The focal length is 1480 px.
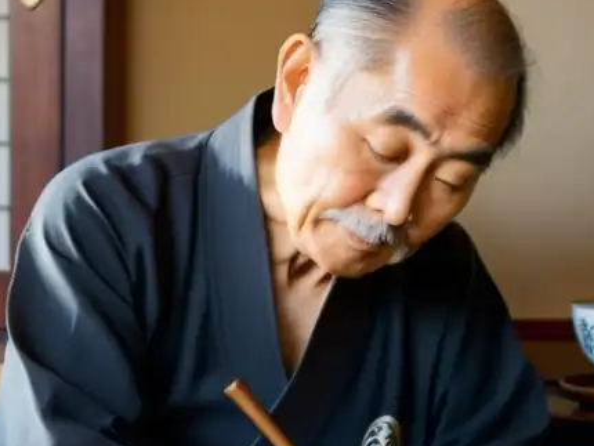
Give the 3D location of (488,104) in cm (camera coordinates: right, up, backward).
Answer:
(24, 15, -183)

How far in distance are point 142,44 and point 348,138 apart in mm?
1412

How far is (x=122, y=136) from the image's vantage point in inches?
125

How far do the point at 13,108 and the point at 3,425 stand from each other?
50.3 inches

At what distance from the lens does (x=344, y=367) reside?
212 cm

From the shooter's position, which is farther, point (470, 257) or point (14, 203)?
point (14, 203)

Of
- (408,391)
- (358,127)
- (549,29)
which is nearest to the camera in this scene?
(358,127)

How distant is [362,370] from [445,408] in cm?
16

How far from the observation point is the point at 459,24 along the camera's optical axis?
71.5 inches

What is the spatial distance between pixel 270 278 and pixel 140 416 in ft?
0.86

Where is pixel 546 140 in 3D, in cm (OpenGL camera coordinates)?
(50, 17, -296)

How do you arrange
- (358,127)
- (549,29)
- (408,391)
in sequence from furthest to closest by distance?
(549,29) → (408,391) → (358,127)

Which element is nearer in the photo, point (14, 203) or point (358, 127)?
point (358, 127)

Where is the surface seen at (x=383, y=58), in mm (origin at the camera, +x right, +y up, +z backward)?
(106, 201, -1825)

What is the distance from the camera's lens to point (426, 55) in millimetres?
1807

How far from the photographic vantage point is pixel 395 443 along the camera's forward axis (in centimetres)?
212

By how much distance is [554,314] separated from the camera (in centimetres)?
297

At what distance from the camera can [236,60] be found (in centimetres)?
316

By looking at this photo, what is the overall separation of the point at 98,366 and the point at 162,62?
133 centimetres

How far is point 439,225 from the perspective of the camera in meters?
1.94

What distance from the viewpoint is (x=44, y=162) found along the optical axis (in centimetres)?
306

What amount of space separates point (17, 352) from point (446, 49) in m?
0.67
